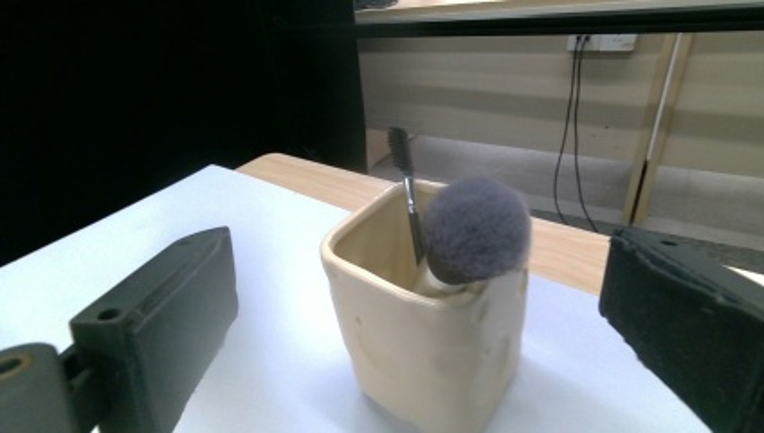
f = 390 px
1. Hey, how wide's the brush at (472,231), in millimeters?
Somewhere near 31 mm.
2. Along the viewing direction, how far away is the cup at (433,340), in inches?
Somewhere near 6.0 in.
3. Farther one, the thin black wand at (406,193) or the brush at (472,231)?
The thin black wand, by depth.
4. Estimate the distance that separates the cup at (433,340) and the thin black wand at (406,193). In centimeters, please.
Around 8.9 cm.
